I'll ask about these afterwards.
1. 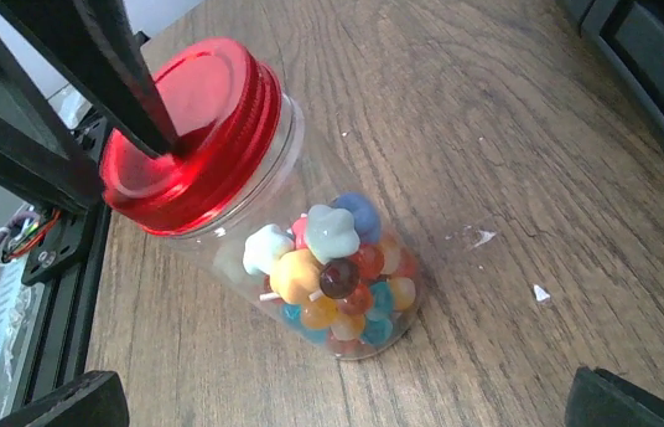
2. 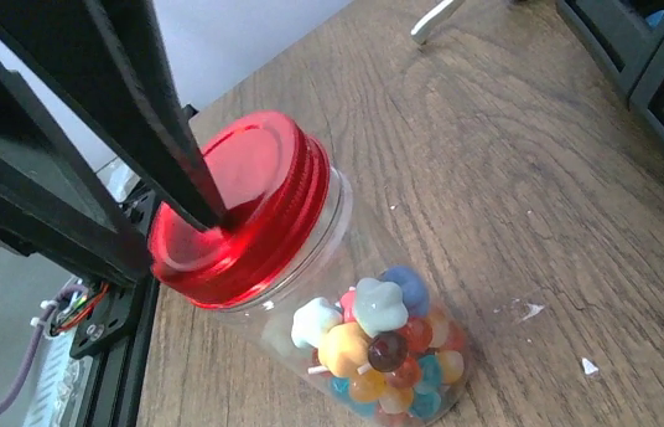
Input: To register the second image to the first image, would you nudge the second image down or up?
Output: Up
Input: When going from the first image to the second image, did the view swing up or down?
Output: Up
